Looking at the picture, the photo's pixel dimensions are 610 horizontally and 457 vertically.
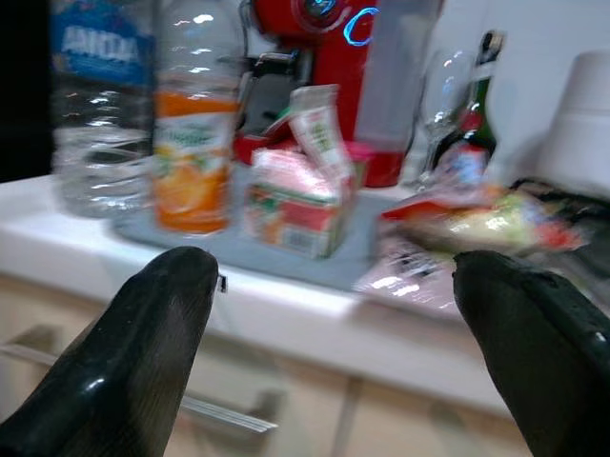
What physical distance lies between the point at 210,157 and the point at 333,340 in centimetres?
14.5

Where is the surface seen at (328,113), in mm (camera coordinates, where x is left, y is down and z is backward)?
(-17, -77, -273)

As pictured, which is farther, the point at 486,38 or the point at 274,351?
the point at 486,38

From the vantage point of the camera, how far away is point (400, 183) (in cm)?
58.6

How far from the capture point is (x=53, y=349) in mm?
309

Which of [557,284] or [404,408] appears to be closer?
[557,284]

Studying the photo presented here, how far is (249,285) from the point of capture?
250mm

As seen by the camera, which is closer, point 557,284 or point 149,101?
point 557,284

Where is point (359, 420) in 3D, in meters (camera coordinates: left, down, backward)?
(-0.037, 0.132, -0.258)

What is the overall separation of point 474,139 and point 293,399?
1.583 ft

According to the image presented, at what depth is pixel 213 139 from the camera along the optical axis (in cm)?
26.0

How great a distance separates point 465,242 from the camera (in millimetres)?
225

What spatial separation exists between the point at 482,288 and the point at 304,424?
224 millimetres

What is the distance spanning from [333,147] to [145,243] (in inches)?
6.03

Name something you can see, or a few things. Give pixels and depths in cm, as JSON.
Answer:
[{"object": "grey tray", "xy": [329, 271], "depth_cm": 26.7}]

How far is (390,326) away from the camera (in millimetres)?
219

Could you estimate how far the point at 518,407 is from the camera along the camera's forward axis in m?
0.079

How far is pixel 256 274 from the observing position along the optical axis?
26.1 centimetres
